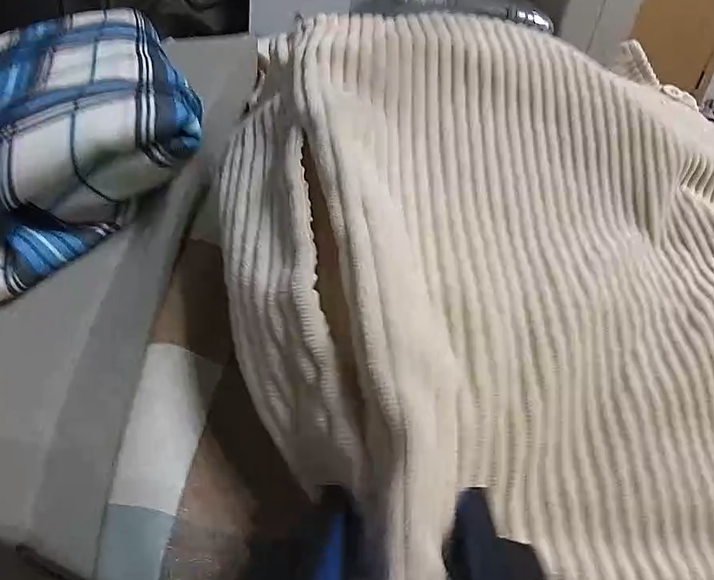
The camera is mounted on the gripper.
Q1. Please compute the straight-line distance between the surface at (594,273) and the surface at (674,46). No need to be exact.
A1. about 2.10 m

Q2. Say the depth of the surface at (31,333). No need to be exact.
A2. about 0.13 m

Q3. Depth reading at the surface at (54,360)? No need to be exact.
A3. about 0.12 m

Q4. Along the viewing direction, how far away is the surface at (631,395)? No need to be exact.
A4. about 0.13 m

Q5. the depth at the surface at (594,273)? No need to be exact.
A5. about 0.14 m

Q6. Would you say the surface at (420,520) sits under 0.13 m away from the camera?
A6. yes

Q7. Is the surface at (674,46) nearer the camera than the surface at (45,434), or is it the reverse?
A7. the surface at (45,434)

